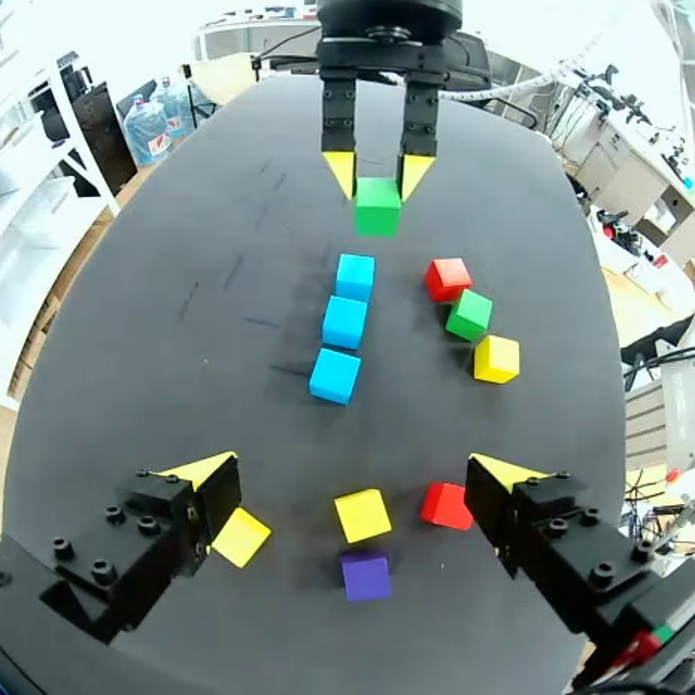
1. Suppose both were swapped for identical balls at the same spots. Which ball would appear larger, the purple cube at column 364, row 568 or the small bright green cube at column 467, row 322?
The purple cube
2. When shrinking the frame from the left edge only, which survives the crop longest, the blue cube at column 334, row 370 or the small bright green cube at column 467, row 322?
The small bright green cube
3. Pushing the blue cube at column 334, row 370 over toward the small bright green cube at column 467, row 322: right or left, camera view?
Right
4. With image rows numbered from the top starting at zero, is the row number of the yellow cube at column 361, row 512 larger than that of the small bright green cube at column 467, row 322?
Yes
